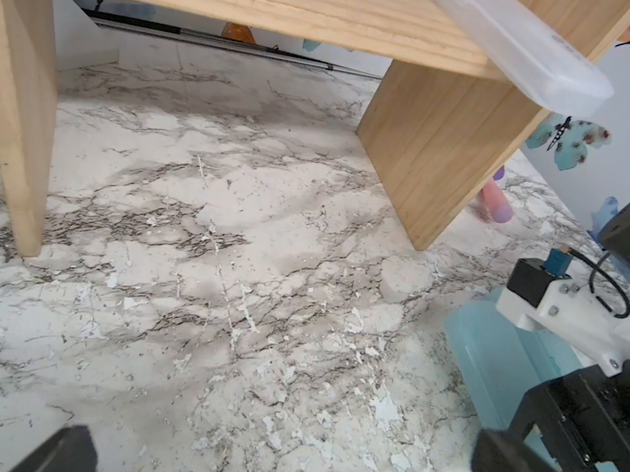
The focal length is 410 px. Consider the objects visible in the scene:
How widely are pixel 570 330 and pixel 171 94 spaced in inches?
17.43

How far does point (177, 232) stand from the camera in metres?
0.362

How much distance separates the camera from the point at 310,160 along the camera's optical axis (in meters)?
0.503

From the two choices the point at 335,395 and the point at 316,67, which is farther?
the point at 316,67

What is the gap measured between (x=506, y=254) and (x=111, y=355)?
47.4 centimetres

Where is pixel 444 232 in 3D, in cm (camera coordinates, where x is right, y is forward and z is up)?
(15.7, 52.1, 0.4)

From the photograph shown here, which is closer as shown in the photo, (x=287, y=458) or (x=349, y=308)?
(x=287, y=458)

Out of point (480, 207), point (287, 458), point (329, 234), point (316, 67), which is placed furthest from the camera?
point (316, 67)

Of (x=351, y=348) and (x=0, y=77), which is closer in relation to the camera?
(x=0, y=77)

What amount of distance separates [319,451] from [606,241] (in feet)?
0.721

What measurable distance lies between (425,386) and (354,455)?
0.096 m

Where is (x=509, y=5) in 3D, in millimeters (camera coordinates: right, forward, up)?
(148, 320, 166)

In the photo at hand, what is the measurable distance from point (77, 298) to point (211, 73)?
13.80 inches

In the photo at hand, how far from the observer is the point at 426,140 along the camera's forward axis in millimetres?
447

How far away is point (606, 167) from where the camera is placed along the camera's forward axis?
685 mm

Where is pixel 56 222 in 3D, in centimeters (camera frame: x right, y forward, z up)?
(-21.4, 31.9, 1.0)

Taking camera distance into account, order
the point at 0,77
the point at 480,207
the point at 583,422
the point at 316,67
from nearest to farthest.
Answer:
the point at 0,77, the point at 583,422, the point at 480,207, the point at 316,67

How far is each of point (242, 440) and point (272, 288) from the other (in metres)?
0.123

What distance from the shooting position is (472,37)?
11.58 inches

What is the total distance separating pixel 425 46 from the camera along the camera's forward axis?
10.39 inches

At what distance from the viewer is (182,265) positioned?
1.132 feet

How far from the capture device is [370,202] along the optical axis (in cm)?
50.1

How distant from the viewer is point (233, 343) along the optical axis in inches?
12.70
